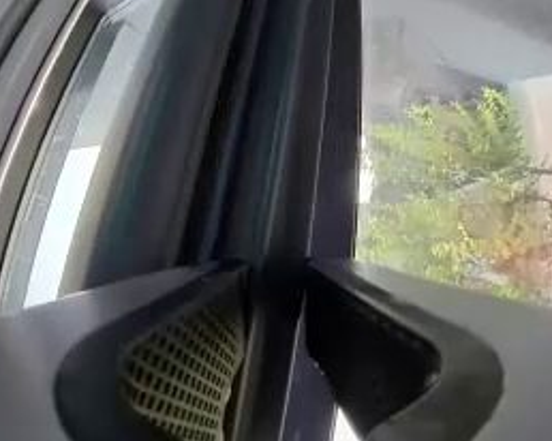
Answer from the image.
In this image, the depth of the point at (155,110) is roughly 11 cm.
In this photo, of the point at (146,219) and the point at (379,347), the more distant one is the point at (146,219).
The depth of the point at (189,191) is 12 cm.
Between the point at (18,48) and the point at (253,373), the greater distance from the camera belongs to the point at (18,48).
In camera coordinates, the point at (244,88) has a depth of 12 cm.
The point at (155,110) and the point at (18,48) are 66 cm apart.
